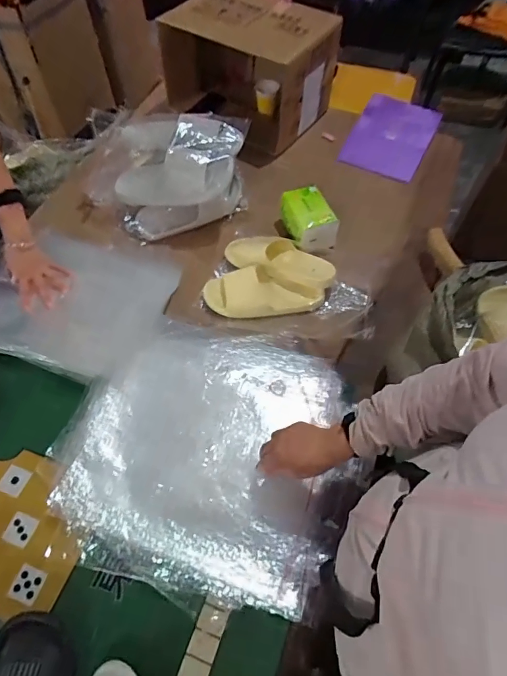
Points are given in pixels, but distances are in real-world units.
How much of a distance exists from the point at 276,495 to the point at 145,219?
2.136 feet

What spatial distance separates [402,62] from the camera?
6.641 ft

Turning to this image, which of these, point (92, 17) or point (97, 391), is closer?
point (97, 391)

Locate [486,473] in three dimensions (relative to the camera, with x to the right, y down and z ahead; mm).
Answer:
(148, 86, 255)

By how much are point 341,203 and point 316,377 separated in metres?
0.85

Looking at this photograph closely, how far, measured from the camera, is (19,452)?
678mm

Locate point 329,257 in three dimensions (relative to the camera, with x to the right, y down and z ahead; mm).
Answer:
(163, -172, 863)

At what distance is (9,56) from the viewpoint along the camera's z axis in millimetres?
1478

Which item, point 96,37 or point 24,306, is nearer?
point 24,306

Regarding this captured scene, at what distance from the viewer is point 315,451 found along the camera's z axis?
1.772 feet

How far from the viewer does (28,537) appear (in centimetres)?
61.6

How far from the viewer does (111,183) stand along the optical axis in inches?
36.54

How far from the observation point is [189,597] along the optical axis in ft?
1.84

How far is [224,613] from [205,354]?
1.305ft

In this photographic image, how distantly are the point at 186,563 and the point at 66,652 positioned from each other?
18.1 cm

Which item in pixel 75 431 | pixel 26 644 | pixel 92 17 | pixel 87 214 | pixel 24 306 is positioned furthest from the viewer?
pixel 92 17

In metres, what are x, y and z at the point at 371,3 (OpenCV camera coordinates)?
(0.530, -1.508, 1.812)

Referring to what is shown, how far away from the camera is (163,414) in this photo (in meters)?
0.69

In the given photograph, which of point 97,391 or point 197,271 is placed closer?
point 97,391

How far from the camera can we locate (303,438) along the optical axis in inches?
21.98

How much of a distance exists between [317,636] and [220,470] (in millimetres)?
255

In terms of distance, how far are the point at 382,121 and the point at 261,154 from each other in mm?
319

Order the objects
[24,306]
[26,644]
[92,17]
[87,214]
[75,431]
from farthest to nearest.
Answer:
[92,17], [87,214], [24,306], [75,431], [26,644]
